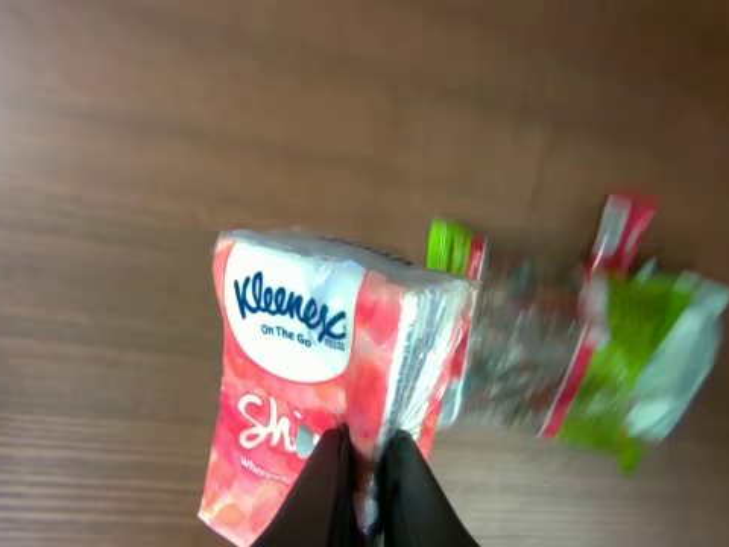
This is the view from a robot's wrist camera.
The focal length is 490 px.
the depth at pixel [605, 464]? 38.1cm
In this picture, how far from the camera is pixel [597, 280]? 32.3cm
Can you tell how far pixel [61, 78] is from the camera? 27.2cm
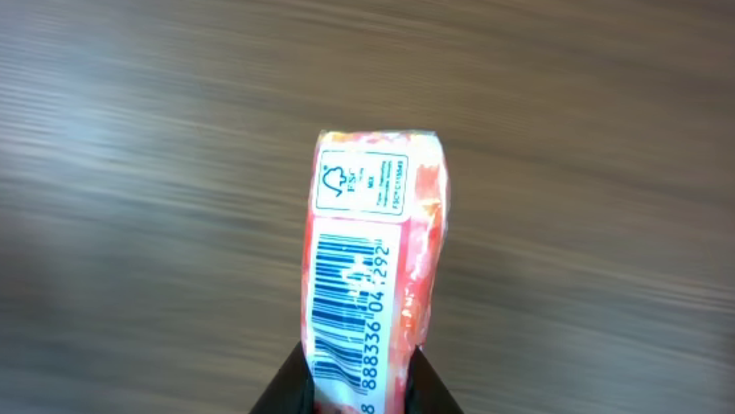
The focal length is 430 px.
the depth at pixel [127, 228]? 18.6cm
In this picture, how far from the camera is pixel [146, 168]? 19.1cm
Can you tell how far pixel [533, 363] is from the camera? 18.9cm
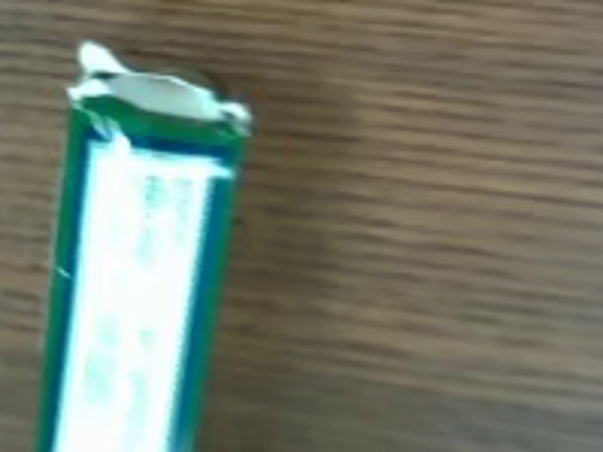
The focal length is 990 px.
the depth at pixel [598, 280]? 17.8cm
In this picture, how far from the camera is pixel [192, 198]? 13.0cm
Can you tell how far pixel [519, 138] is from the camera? 17.1cm
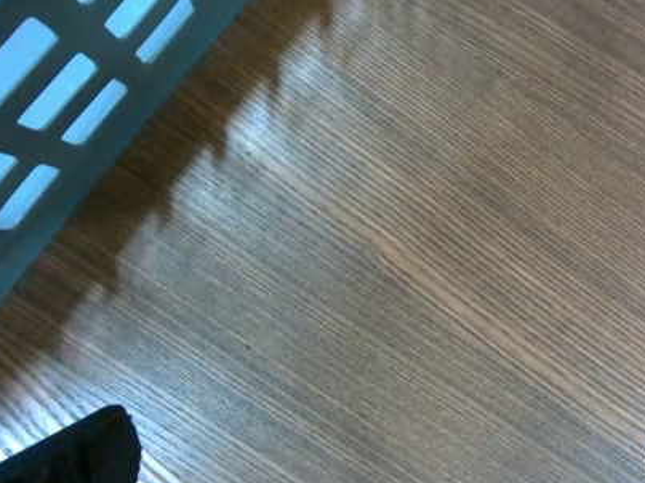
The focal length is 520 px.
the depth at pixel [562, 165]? 21.5cm
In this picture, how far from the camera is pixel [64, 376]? 23.7cm
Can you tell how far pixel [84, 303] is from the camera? 23.9cm
